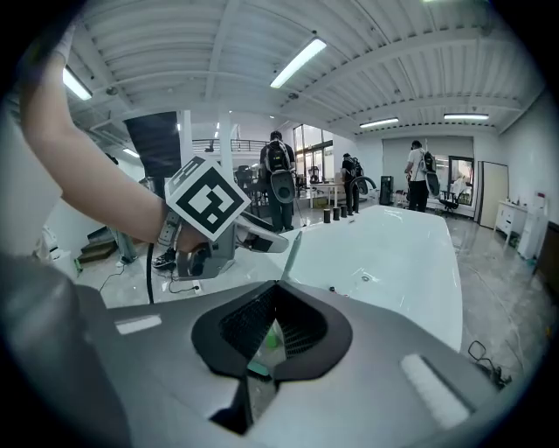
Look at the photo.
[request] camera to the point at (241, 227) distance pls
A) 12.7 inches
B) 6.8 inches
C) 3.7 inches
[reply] B)
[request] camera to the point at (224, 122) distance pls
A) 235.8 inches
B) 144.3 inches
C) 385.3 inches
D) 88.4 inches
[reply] D)
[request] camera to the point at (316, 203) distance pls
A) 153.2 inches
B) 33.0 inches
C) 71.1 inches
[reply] A)
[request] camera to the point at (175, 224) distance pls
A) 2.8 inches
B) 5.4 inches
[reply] B)
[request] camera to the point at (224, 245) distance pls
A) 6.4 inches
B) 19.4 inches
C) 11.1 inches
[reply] A)
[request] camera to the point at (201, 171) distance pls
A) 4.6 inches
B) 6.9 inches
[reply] A)
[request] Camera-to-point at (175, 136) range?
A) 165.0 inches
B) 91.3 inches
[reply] B)
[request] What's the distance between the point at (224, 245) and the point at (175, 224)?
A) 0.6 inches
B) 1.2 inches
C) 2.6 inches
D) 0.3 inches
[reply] C)
